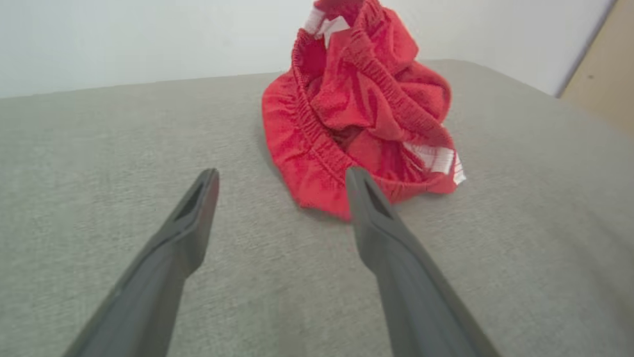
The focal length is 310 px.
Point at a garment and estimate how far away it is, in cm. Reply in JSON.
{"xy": [357, 104], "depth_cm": 20.8}
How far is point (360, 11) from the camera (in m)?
0.194
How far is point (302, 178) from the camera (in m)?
0.225
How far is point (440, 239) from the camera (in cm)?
22.1
